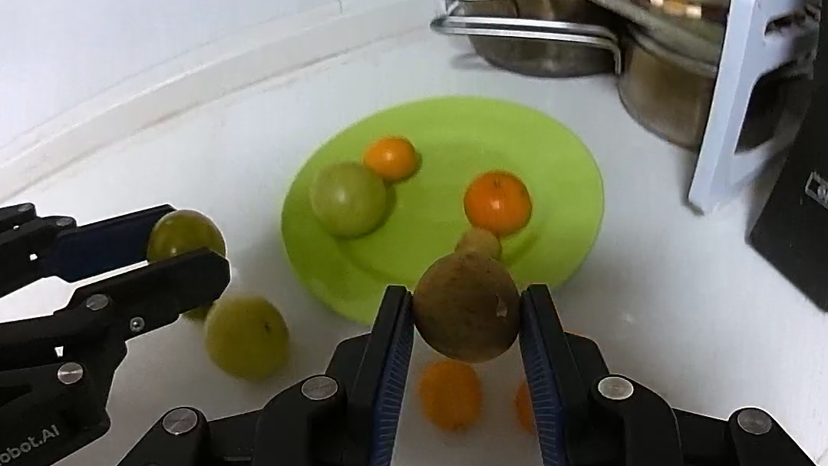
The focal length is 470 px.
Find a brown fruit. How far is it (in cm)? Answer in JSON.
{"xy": [465, 302], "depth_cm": 10.8}
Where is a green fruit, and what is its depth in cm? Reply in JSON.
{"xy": [243, 327], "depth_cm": 22.0}
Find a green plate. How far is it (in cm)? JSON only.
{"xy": [460, 137], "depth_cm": 38.5}
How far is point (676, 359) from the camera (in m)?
0.229
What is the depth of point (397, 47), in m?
0.540
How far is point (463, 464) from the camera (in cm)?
20.0
